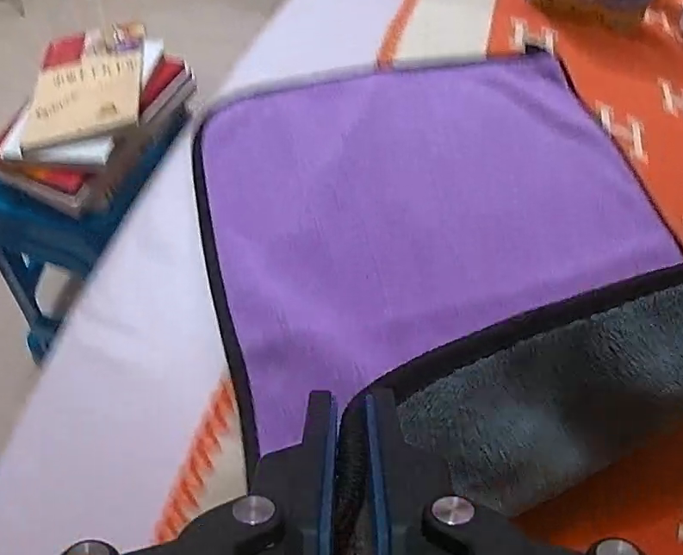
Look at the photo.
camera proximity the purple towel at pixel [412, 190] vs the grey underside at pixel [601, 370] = the grey underside
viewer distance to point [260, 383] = 9.2 inches
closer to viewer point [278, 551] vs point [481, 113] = point [278, 551]
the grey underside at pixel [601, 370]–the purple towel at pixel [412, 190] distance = 6.8 inches
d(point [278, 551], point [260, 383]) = 6.5 inches
